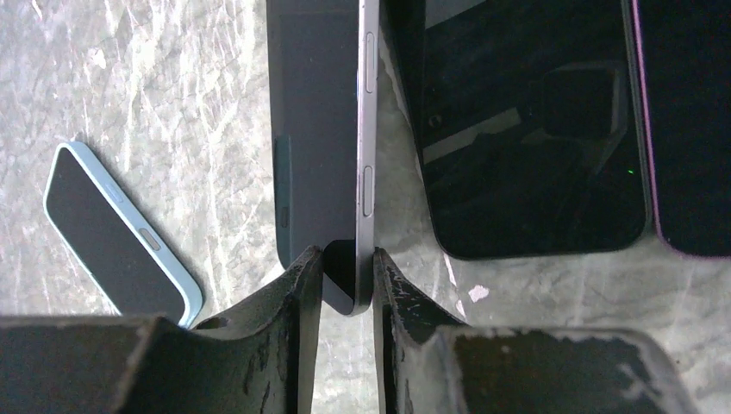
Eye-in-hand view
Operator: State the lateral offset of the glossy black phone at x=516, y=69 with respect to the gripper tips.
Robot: Right: 5.5cm
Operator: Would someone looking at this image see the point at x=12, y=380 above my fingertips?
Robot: No
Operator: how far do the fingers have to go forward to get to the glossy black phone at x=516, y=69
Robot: 3.1cm
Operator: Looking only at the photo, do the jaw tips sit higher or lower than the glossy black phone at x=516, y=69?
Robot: Lower
